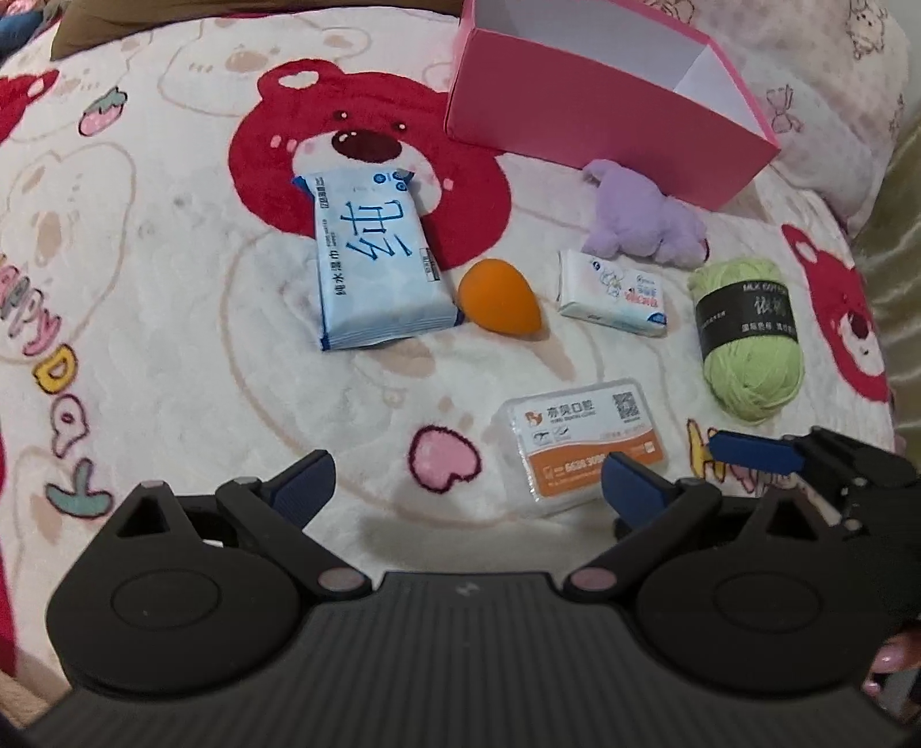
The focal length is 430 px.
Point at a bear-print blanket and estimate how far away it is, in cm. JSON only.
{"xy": [173, 288], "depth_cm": 21.8}
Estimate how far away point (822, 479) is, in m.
0.152
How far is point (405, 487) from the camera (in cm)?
20.6
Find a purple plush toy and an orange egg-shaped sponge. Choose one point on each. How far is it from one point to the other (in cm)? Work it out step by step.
Purple plush toy: at (645, 216), depth ~ 29.2 cm
Orange egg-shaped sponge: at (499, 297), depth ~ 24.2 cm
Gap across the image ~ 13.7 cm
Depth gap = 29.2 - 24.2 = 5.0 cm
Distance = sqrt(gap across the image**2 + depth gap**2) = sqrt(13.7**2 + 5.0**2) = 14.6 cm
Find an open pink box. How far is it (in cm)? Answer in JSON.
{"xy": [576, 110], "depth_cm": 27.7}
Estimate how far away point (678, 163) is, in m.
0.314
